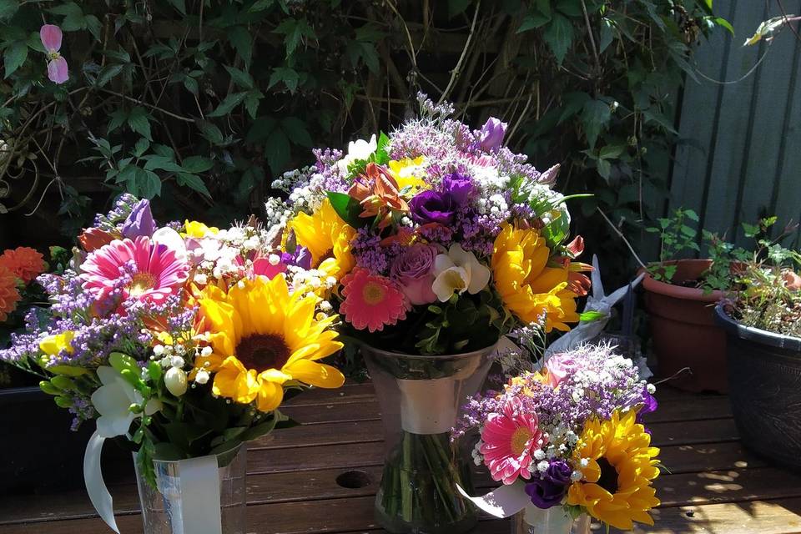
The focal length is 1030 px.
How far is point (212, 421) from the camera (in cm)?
90.3
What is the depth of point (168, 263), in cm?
90.4
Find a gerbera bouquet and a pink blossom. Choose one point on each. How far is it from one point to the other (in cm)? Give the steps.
Gerbera bouquet: pixel (435, 235), depth ≈ 99.4 cm
Pink blossom: pixel (511, 442), depth ≈ 98.9 cm
Gap across the image ≈ 21.1 cm
Depth gap = 99.4 - 98.9 = 0.5 cm
Total distance = sqrt(gap across the image^2 + depth gap^2) = sqrt(21.1^2 + 0.5^2) = 21.1 cm
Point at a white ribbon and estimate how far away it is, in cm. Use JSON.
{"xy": [501, 500], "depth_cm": 99.9}
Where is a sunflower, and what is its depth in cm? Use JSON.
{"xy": [264, 341], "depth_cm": 89.9}
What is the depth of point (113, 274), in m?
0.89
